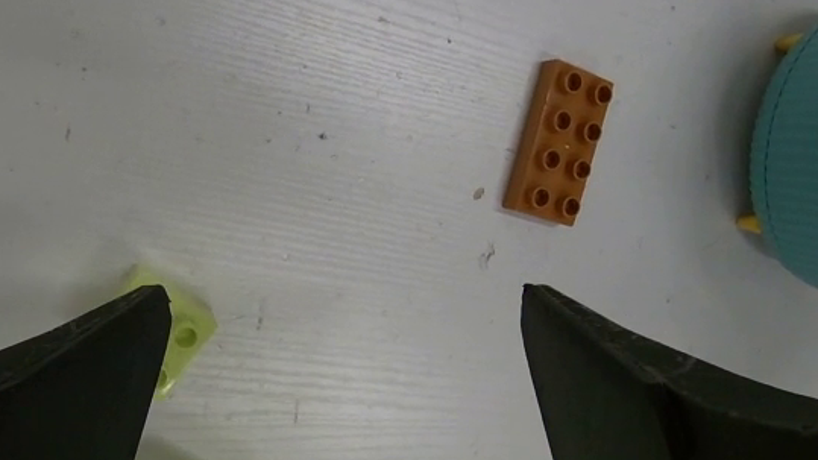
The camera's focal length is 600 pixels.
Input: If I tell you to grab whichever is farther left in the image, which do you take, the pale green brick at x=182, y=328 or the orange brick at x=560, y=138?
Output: The pale green brick.
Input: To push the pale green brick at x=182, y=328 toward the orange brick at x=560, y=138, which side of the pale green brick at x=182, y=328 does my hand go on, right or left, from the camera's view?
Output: Left.
